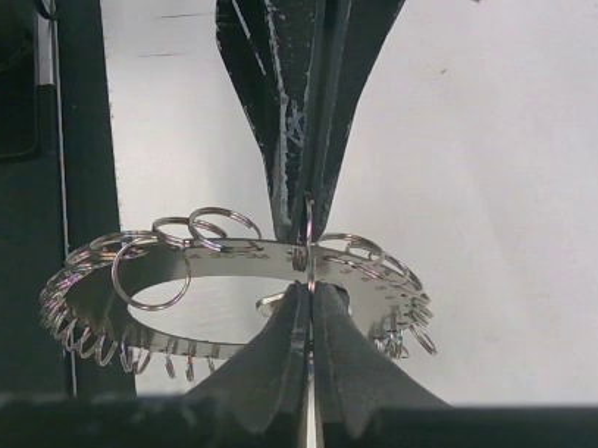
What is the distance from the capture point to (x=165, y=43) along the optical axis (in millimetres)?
462

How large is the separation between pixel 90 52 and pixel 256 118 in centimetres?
32.9

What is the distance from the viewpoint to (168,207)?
1.303ft

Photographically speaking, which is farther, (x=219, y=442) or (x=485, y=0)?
(x=485, y=0)

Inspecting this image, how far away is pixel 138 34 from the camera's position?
0.464 meters

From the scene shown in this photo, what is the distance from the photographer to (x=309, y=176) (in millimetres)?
154

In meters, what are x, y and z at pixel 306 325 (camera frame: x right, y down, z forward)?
(0.002, 0.020, 0.113)

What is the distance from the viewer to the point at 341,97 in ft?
0.484

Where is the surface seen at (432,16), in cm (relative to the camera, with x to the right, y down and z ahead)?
(11.9, -18.4, 50.6)

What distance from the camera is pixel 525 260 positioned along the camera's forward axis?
0.405 m

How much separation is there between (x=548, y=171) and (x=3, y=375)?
40.4 centimetres

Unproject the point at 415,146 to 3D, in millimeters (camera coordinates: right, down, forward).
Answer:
(90, -60, 440)

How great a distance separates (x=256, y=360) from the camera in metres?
0.094

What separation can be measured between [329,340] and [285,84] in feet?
0.232

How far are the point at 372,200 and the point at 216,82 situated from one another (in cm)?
15.3

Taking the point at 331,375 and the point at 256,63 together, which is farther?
the point at 256,63

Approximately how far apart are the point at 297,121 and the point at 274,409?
9.0 centimetres

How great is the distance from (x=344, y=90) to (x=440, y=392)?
264 mm

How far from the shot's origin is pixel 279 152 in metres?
0.156

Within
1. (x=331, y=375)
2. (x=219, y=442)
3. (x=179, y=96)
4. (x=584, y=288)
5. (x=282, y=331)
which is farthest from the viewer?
(x=179, y=96)

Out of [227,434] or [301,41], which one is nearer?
[227,434]

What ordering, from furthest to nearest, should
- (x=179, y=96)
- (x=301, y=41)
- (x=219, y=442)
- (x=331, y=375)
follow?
(x=179, y=96) > (x=301, y=41) > (x=331, y=375) > (x=219, y=442)

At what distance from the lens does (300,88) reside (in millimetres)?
145
